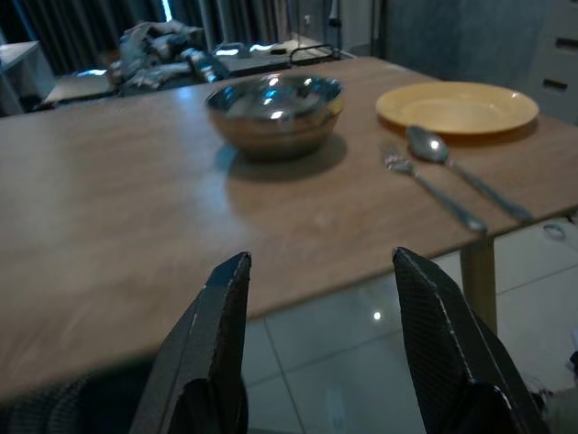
Has the spot at (223, 95) got more than 0.38m of space between it and the camera? Return a boolean. true
How far do you reckon the spot at (235, 272) is from the spot at (280, 171)? about 0.332m
Estimate depth: the spot at (280, 171). about 0.422m
Seen from the camera, which is farther off, the spot at (229, 185) or the spot at (368, 124)? the spot at (368, 124)
